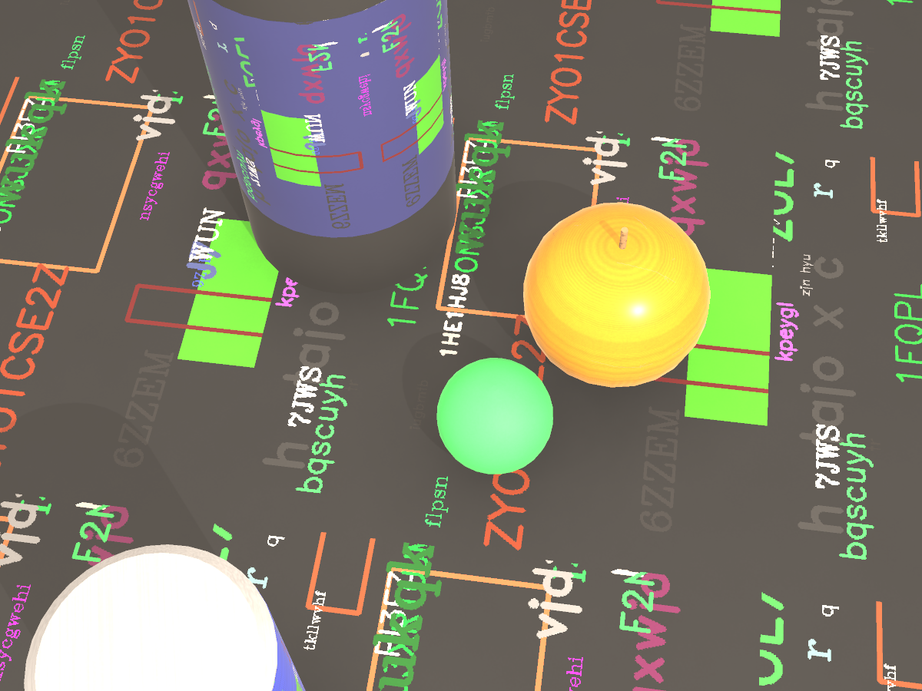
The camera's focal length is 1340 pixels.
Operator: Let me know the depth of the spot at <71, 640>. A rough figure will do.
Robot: 0.35 meters.
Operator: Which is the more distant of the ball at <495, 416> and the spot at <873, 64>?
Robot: The spot at <873, 64>.
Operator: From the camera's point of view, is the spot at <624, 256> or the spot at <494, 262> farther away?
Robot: The spot at <494, 262>.
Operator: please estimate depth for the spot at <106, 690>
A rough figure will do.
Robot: 0.34 meters.
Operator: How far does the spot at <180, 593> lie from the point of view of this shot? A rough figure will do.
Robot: 0.35 meters.
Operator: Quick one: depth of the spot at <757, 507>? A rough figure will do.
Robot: 0.49 meters.
